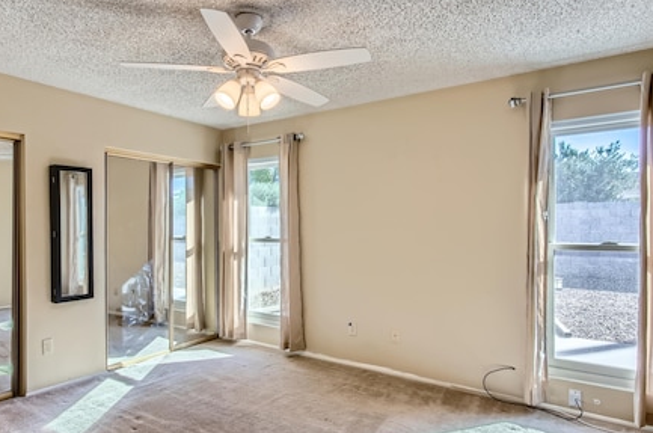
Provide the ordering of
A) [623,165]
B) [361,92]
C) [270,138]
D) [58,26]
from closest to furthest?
[58,26]
[623,165]
[361,92]
[270,138]

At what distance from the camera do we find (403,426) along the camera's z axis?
320 centimetres

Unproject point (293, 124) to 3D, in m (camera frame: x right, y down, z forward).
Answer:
(-0.39, -1.03, 4.93)

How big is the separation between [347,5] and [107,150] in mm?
2795

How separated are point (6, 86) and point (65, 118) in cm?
52

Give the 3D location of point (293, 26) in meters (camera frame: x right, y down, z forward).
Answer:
(-0.21, -1.15, 2.68)

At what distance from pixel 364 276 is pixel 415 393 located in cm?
116

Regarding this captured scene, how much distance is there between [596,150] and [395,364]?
2.45 m

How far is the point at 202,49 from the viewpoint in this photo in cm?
295

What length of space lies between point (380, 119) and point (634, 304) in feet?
8.08

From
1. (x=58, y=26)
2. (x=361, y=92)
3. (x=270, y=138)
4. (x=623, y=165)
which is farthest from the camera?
(x=270, y=138)

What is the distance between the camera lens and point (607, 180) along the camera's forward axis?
3.53 meters

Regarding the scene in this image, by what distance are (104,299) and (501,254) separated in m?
3.57

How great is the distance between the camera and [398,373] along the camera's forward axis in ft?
14.1

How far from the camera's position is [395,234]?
14.2 feet

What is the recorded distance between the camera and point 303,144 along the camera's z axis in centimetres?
487

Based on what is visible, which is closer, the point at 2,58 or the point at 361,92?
the point at 2,58

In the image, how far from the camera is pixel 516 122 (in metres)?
3.78

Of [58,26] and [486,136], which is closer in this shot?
[58,26]

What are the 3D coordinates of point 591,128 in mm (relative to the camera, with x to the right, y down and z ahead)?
(1951, -656, 3581)

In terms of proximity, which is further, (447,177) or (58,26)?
(447,177)

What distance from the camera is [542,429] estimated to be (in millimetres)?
3259

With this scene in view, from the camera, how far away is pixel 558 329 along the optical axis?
368 cm
